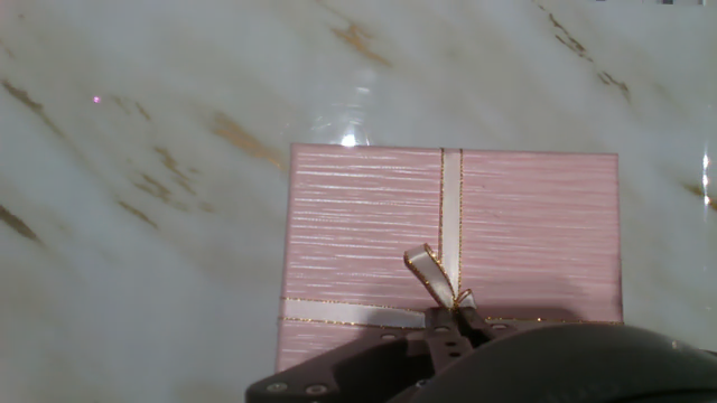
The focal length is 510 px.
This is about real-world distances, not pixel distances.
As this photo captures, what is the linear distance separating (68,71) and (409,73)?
0.698 feet

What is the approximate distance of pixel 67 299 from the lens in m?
0.308

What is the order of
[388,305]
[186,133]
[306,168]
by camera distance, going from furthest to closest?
[186,133] > [306,168] > [388,305]

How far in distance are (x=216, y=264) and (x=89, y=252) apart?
7.8cm

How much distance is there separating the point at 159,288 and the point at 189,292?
18 mm

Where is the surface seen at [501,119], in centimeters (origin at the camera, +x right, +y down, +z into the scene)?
(8.5, -5.3, 31.8)

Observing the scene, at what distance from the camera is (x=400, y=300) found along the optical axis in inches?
10.49

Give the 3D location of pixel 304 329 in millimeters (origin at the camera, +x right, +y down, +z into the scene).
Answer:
(-32, 66, 267)

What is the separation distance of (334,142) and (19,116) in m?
0.196

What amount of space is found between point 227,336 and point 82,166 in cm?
13.8

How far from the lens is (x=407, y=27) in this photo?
1.055 ft

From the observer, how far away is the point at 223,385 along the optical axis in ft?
1.002

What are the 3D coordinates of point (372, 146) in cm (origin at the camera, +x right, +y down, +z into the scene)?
(0.4, -3.6, 31.6)

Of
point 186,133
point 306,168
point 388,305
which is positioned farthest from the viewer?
point 186,133

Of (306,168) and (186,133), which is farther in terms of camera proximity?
(186,133)

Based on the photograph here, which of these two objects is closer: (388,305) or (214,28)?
(388,305)

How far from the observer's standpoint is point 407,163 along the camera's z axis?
281 mm

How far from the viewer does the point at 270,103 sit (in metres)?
0.317

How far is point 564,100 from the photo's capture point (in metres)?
0.319

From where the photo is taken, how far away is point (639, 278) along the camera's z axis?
0.312m

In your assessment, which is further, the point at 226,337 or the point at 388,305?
the point at 226,337

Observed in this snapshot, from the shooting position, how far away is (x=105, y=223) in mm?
311

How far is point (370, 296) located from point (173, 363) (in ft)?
0.436
